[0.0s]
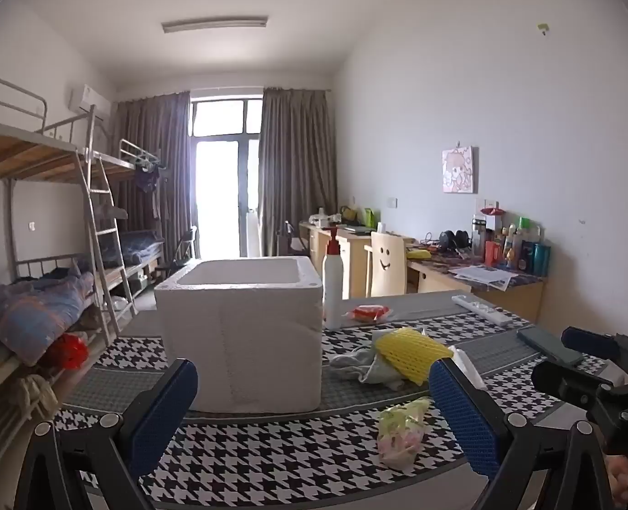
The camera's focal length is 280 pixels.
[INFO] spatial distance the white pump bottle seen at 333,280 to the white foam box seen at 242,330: 10.9 in
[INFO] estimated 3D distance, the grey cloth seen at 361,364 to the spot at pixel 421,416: 5.7 in
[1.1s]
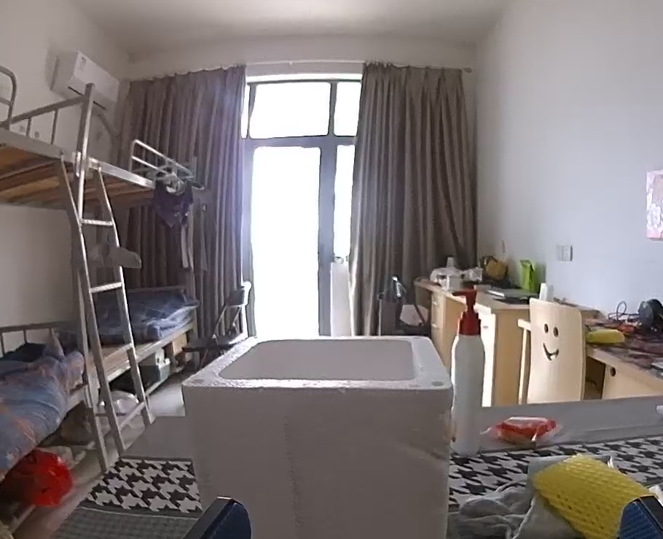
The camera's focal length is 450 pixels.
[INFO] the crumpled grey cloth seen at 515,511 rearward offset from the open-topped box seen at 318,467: 2.5 in
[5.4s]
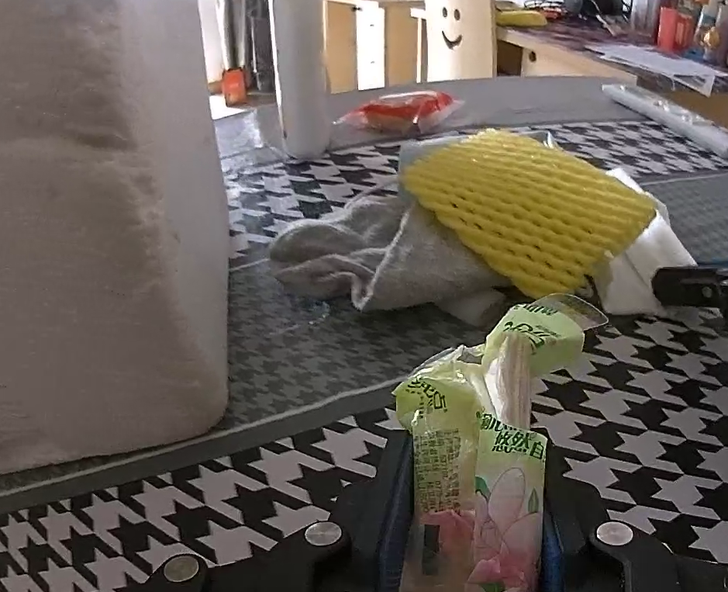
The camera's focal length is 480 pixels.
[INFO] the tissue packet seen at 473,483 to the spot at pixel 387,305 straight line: 4.2 in
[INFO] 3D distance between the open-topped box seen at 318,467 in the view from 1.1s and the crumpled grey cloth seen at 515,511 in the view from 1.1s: 8.0 in
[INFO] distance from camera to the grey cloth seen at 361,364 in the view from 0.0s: 15.1 in
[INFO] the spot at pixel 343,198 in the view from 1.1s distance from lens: 164.2 in
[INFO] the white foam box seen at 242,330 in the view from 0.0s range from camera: 10.8 in
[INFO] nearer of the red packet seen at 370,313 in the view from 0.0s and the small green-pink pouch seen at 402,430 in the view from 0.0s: The small green-pink pouch
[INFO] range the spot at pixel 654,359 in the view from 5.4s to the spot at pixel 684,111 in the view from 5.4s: 14.9 in
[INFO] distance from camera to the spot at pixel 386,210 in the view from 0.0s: 103.7 in
